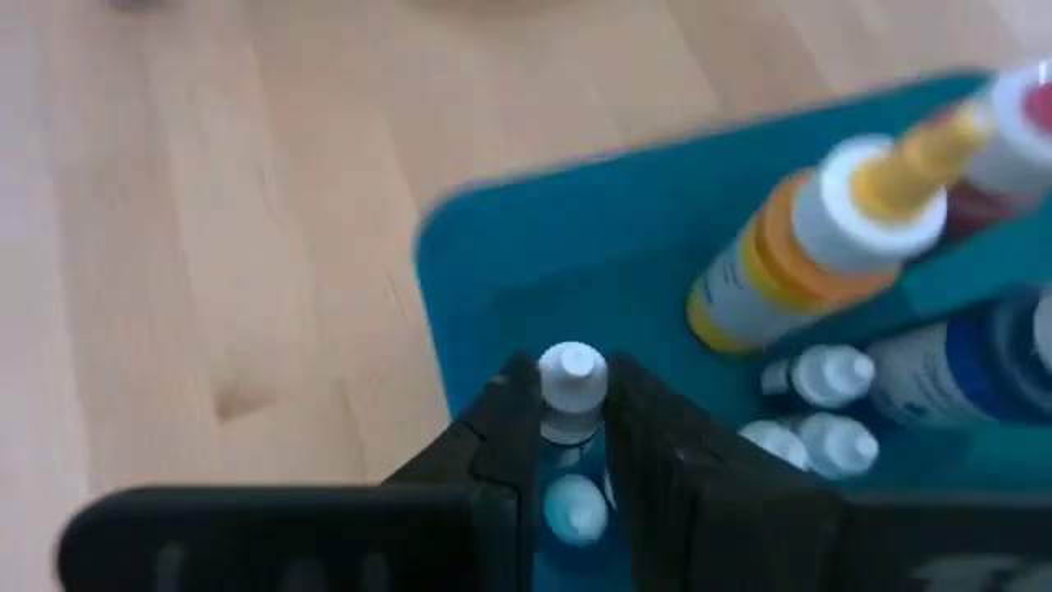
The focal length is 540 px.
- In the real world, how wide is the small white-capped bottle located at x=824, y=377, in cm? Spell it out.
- Two centimetres.
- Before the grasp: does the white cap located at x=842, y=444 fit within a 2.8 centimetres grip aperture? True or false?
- True.
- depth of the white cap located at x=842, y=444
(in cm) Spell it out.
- Fifteen centimetres.
